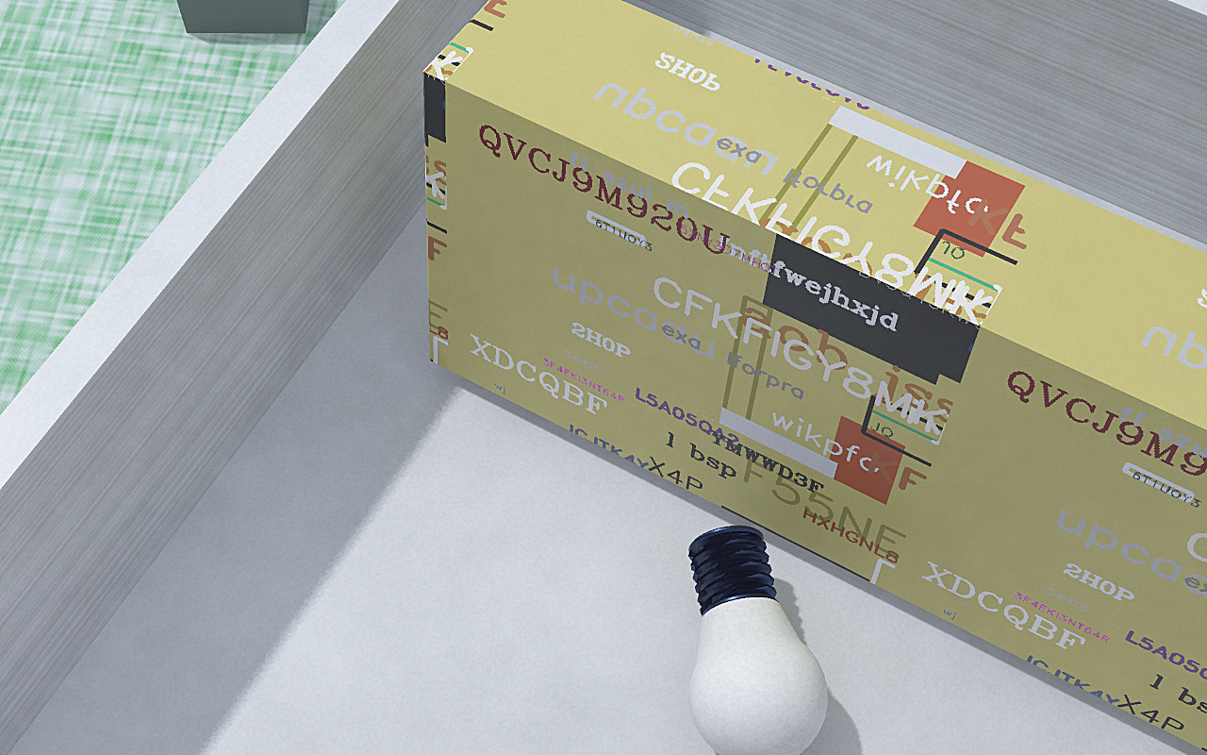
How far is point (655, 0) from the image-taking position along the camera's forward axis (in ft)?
1.615

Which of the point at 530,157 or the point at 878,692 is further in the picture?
the point at 878,692

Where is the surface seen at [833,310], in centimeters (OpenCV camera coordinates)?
(4.3, -1.2, 34.9)

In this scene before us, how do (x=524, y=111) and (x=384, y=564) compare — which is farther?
(x=384, y=564)

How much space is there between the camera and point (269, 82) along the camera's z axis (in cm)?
48.7

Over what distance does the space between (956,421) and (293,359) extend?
0.162m

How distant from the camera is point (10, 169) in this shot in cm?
47.4

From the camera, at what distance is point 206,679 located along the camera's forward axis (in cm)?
40.2

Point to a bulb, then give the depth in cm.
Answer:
[750, 653], 37.5 cm

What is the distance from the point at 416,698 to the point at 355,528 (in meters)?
0.043

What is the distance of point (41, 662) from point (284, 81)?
0.430 ft

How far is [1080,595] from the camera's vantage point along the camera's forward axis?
1.218 ft

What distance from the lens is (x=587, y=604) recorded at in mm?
410

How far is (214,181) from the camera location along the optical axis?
0.379 meters

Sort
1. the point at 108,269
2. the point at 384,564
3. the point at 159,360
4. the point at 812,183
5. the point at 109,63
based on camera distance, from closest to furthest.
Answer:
the point at 812,183 < the point at 159,360 < the point at 384,564 < the point at 108,269 < the point at 109,63

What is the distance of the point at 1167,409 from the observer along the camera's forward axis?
1.061 ft

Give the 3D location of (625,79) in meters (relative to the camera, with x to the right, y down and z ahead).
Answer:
(0.004, -0.058, 0.364)

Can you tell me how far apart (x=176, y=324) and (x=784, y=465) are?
0.420 feet
